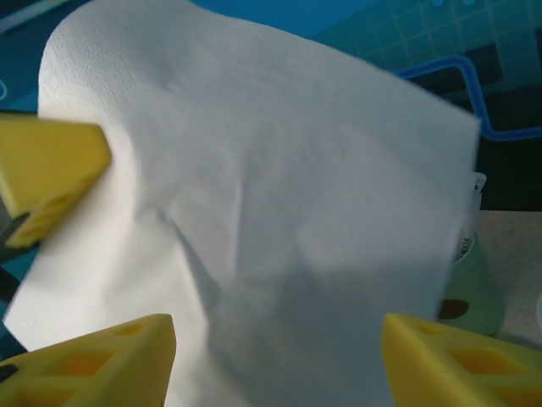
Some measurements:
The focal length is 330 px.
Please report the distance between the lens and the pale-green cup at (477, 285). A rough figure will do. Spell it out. Three hundred ninety-one millimetres.
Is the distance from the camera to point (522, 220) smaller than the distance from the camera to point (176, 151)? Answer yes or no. No.
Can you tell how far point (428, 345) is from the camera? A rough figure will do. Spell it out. Seventy millimetres.
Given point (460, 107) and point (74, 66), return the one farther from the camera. Point (460, 107).
